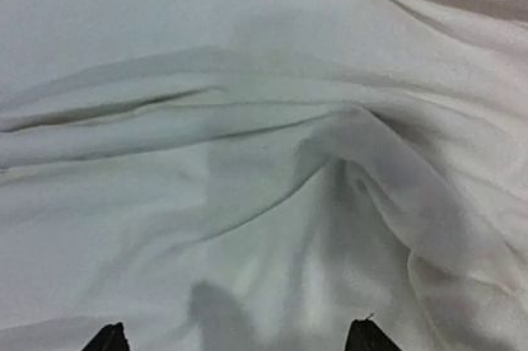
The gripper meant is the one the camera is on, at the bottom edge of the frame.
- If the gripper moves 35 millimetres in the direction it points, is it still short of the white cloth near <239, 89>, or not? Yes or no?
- Yes
